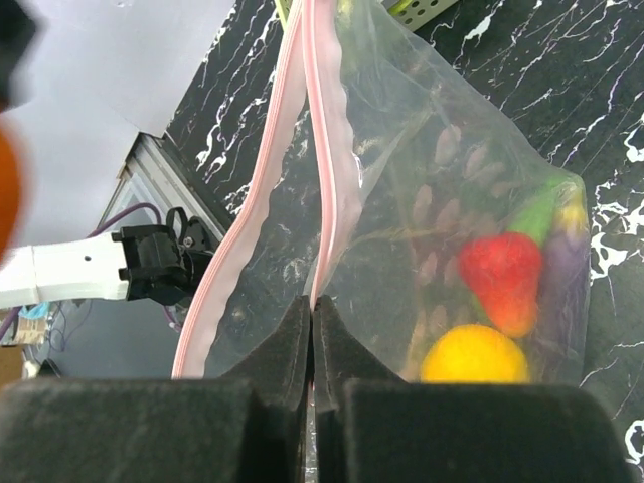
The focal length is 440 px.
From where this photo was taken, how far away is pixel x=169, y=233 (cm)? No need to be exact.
About 52 cm
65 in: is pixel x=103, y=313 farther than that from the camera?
Nope
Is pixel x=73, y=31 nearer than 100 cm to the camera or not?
Yep
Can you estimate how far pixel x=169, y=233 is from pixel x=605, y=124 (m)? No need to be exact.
About 0.46 m
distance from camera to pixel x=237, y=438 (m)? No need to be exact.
About 0.04 m
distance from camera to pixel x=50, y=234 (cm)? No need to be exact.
About 78 cm
